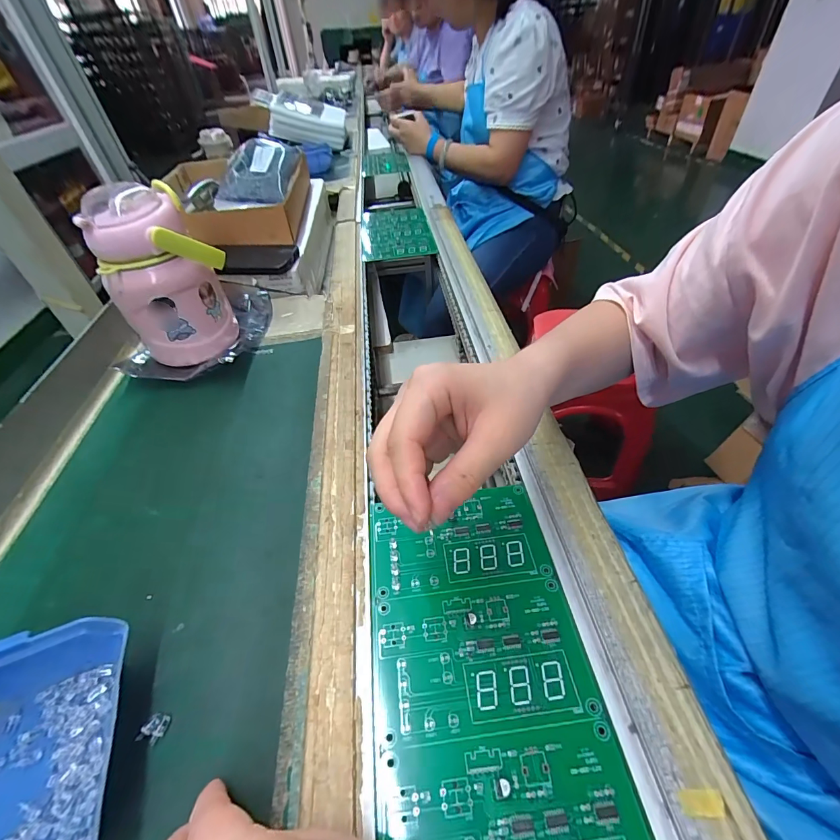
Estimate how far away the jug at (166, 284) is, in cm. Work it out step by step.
Opposite edges: (103, 185), (222, 354)
Physical span ≈ 22.3 cm
Apparent span = √((222 - 103)² + (354 - 185)²) = 207 px
Focal length ≈ 390 px
Distance from the camera = focal length × physical span / apparent span = 390 × 22.3 / 207 = 42.0 cm
